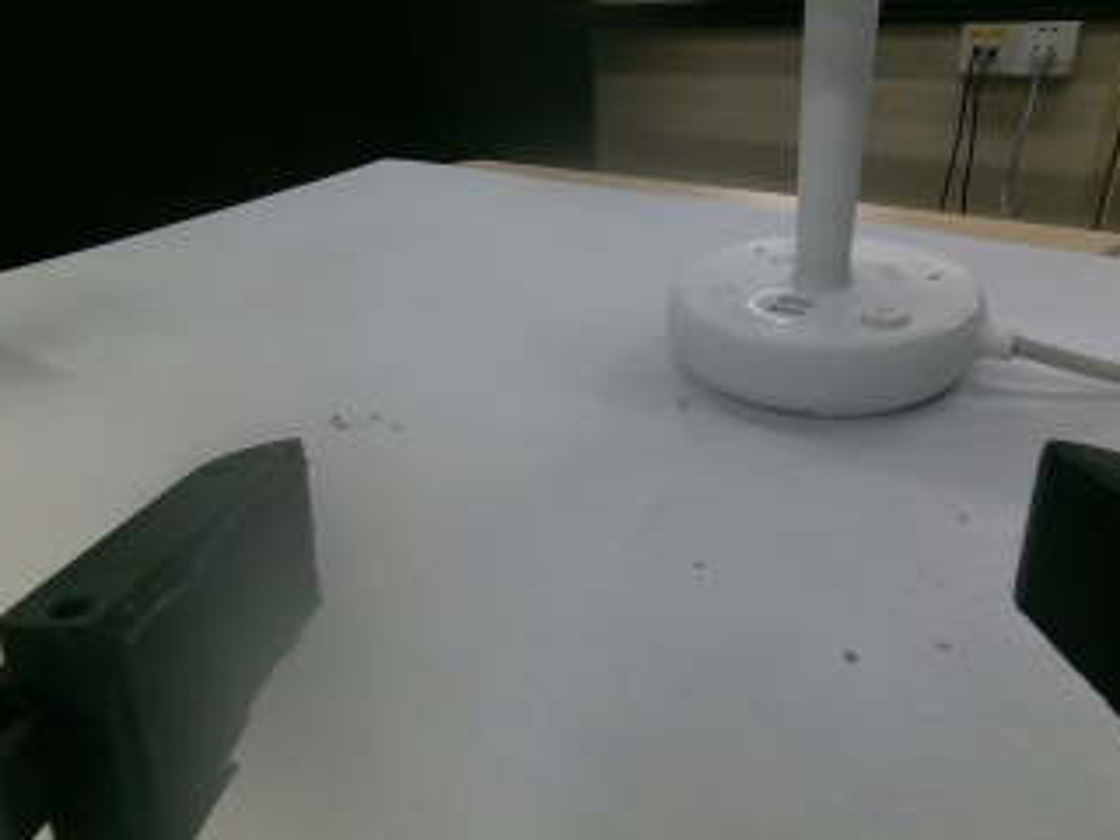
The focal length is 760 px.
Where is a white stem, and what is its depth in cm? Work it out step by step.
Location: (827, 40)
Endpoints: (802, 143), (862, 146)
Size in the image = √((862 − 802)² + (146 − 143)²) = 60 px
Actual size ≈ 2.0 cm
Depth = focal length × actual size ÷ size in the image = 760 × 2.0 ÷ 60 = 25.3 cm
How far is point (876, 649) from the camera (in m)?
0.178
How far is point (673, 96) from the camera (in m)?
1.609
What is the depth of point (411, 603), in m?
0.204
